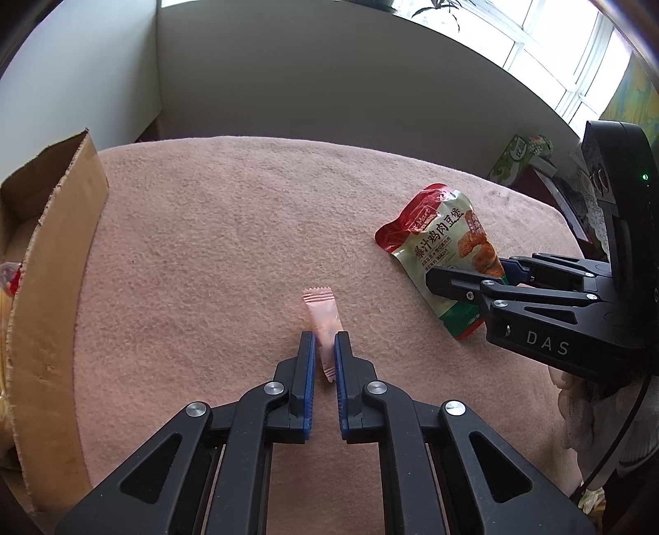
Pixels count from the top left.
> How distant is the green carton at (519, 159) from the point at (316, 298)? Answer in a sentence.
The distance is about 0.909 metres.
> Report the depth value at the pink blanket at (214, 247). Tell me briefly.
About 0.149 metres.
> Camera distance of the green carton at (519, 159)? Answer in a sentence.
It's about 0.603 metres away.
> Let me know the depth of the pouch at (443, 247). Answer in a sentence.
Its depth is about 0.150 metres.
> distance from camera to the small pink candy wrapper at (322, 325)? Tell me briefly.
Somewhere near 0.117 metres.
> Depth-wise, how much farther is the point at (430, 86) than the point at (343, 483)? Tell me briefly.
0.406 metres, approximately.
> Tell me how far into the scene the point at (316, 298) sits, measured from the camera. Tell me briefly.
Somewhere near 0.127 metres.
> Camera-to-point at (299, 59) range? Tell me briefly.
Around 0.434 metres.
